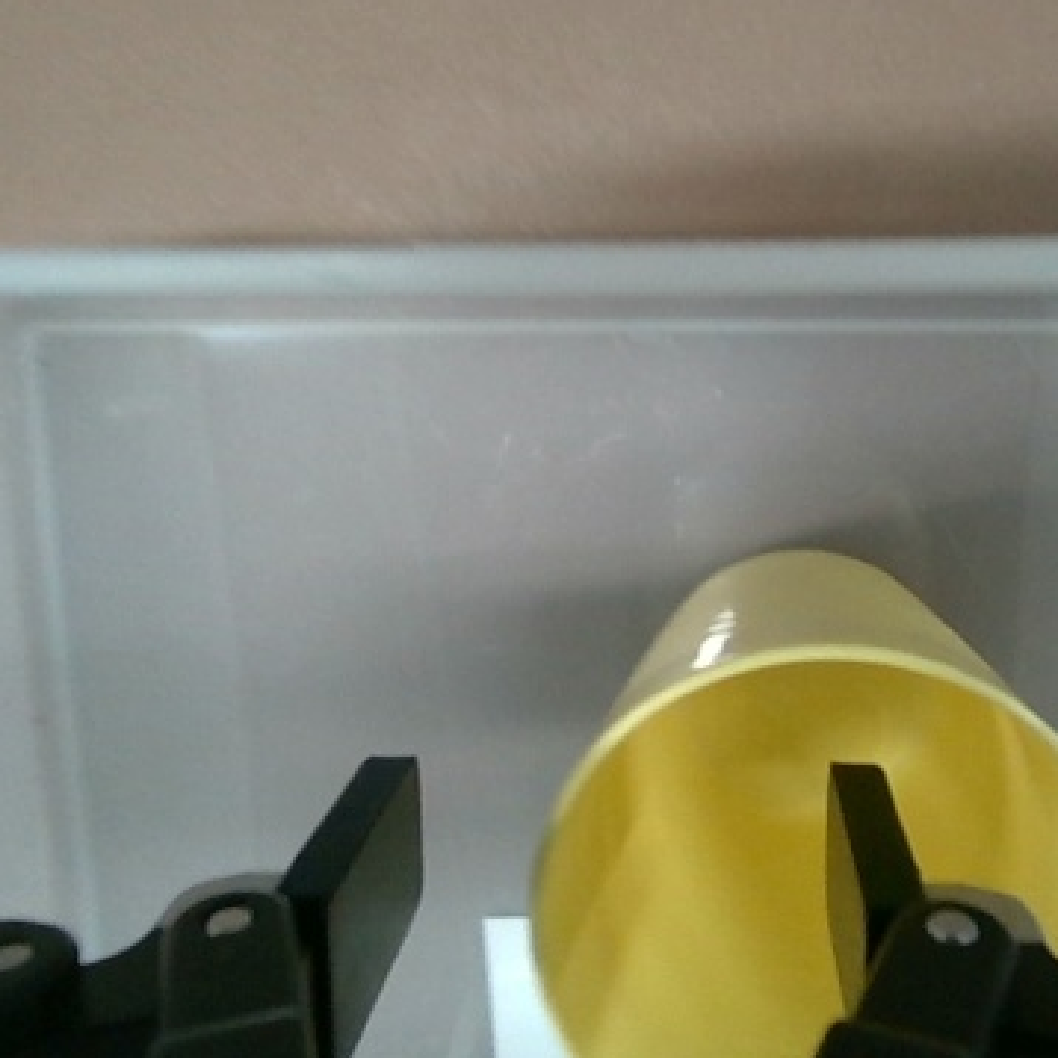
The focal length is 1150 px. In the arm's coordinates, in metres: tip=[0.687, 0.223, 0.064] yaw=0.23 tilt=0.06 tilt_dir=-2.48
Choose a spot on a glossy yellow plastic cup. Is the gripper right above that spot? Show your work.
Glossy yellow plastic cup: pixel (681, 917)
Going straight down, the gripper lands at: (641, 785)
Offset right in the picture ~ 0.006 m
Offset up in the picture ~ -0.021 m
Picture right, in the arm's axes = (cos(yaw), sin(yaw)) = (cos(0.23), sin(0.23)) = (0.974, 0.228)
Picture up, in the arm's axes = (-sin(yaw), cos(yaw)) = (-0.228, 0.974)
Move = offset right * picture right + offset up * picture up = 0.006 * (0.974, 0.228) + (-0.021) * (-0.228, 0.974) = (0.011, -0.019) m
New position = tip + move = (0.687, 0.223) + (0.011, -0.019) = (0.698, 0.204) m
Length of the move = sqrt(0.011**2 + (-0.019)**2) = 0.022 m
Lined up (within 0.02 m)? 0.022 >= 0.02, so no
